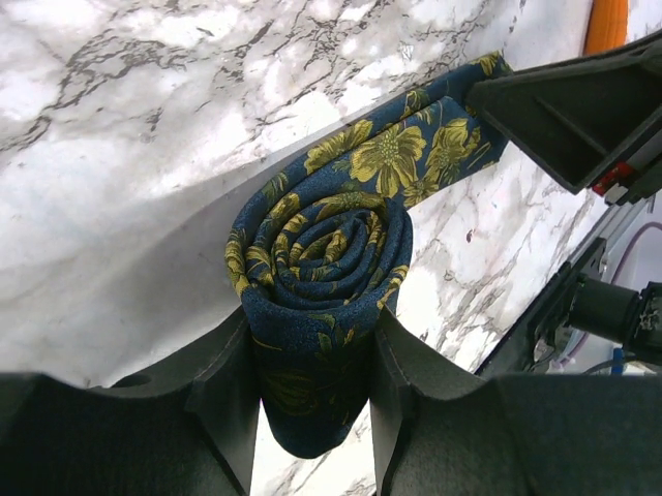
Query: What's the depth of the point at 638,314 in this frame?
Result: 41.4 centimetres
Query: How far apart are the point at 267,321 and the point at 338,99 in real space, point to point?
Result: 11.5 centimetres
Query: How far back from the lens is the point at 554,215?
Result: 39.6 centimetres
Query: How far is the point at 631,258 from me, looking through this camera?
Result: 66.7 centimetres
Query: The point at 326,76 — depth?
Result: 17.4 centimetres
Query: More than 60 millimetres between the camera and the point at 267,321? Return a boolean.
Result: True
